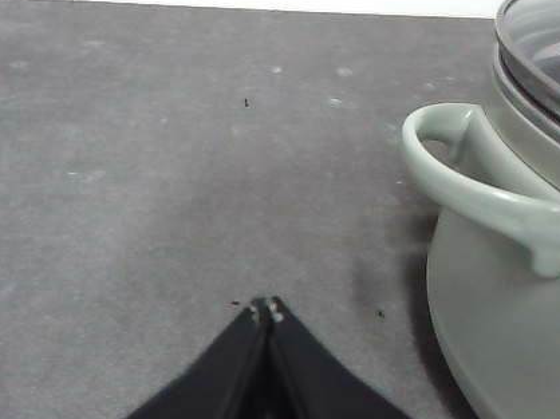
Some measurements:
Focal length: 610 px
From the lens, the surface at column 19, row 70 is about 54.1 cm away.
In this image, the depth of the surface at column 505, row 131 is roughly 20.4 cm.
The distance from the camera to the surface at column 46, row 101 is 49.3 cm.
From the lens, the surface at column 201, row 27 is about 66.9 cm away.
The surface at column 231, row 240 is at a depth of 35.2 cm.
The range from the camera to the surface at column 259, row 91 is 53.1 cm.
